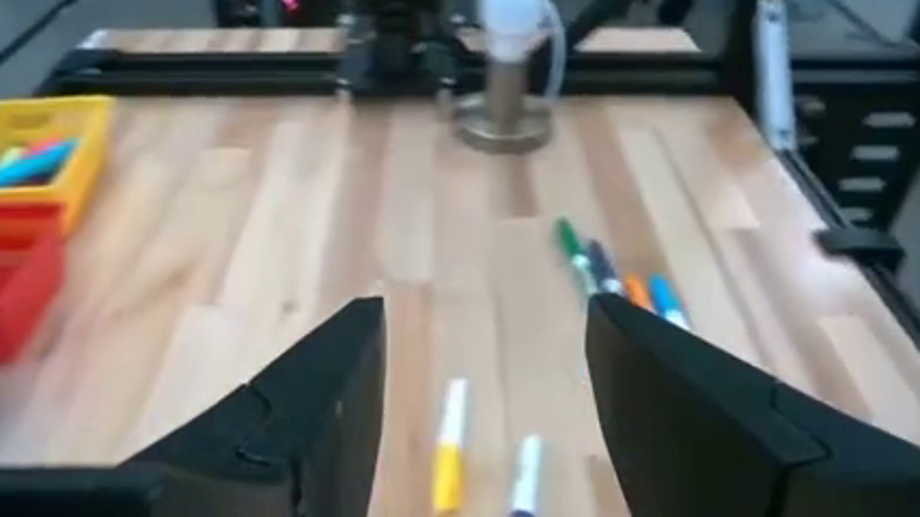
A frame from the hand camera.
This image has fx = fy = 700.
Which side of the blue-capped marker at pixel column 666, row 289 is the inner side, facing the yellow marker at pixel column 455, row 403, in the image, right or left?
left
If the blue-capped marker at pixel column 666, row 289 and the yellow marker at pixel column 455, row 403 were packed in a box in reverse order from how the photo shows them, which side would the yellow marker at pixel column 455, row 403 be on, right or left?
right
